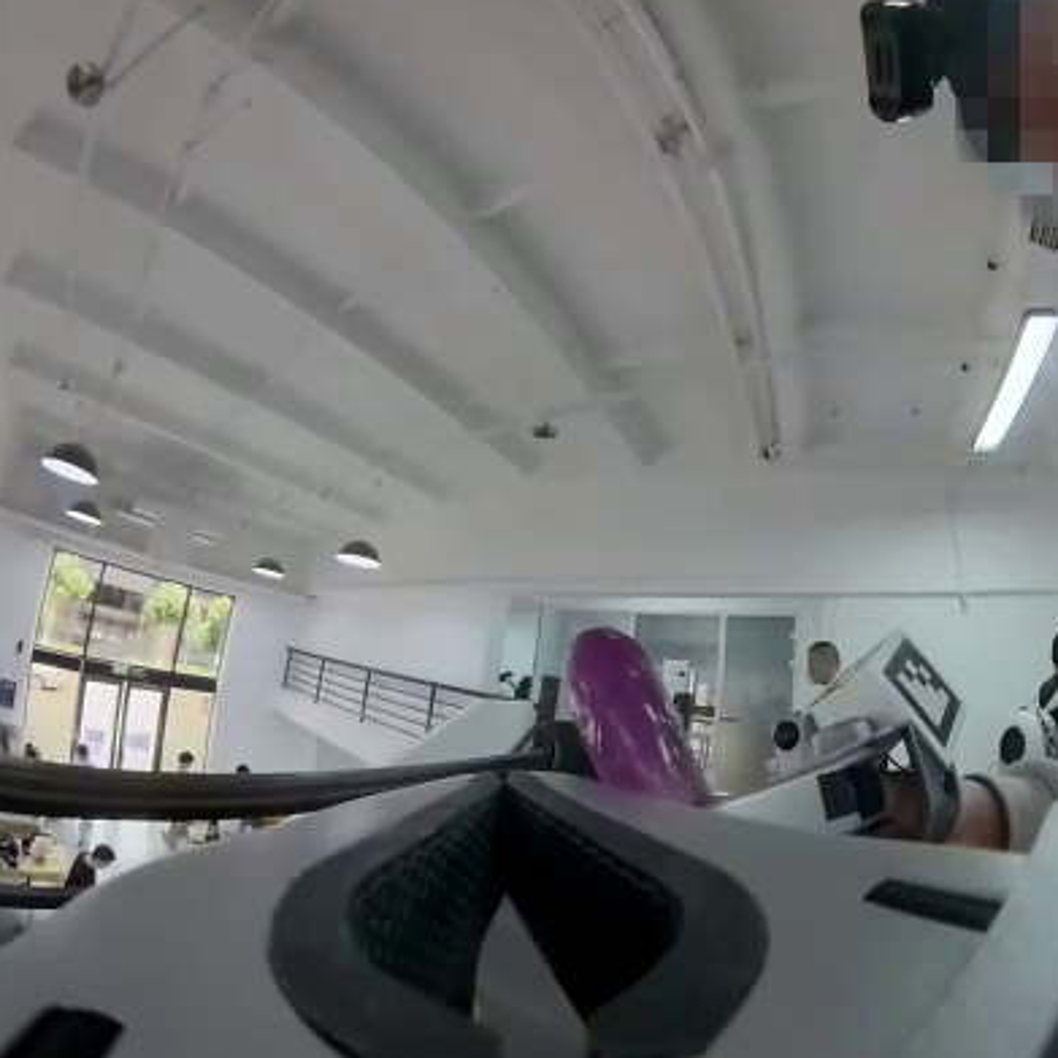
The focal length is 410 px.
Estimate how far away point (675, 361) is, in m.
2.793
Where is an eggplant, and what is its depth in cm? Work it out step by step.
Location: (629, 718)
Endpoints: (586, 741), (672, 706)
Size in the image = √((672 - 586)² + (741 - 706)²) = 93 px
Real size ≈ 4.3 cm
Distance = focal length · real size / size in the image = 410 · 4.3 / 93 = 19.0 cm
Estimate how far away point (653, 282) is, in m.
2.197
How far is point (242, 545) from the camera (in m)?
6.521
